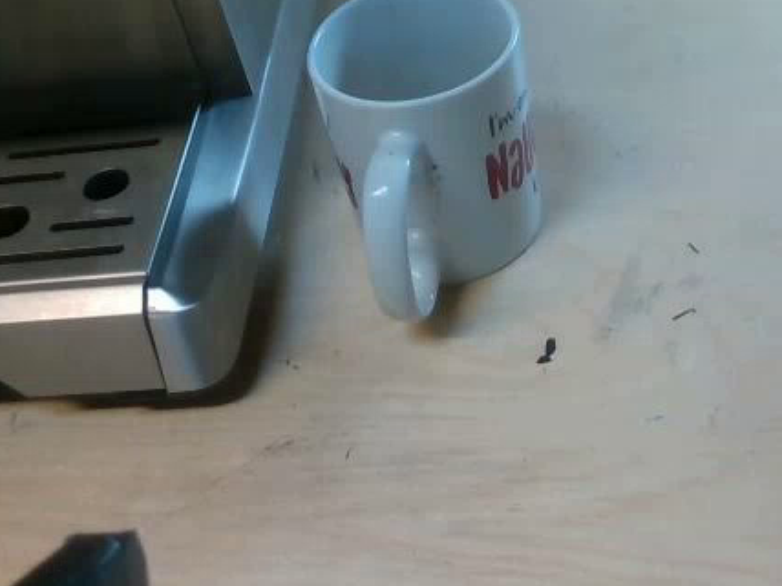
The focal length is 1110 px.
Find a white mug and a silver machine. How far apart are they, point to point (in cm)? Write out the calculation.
White mug: pixel (444, 152), depth ≈ 41.3 cm
Silver machine: pixel (211, 271), depth ≈ 41.9 cm
Difference across the image ≈ 9.8 cm
Depth difference = 41.9 - 41.3 = 0.6 cm
Distance = sqrt(difference across the image^2 + depth difference^2) = sqrt(9.8^2 + 0.6^2) = 9.8 cm
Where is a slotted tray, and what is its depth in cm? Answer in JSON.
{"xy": [10, 225], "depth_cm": 44.8}
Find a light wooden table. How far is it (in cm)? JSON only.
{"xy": [594, 481], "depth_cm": 39.5}
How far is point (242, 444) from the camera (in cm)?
42.7
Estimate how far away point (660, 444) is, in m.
0.40
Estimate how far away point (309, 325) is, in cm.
46.3
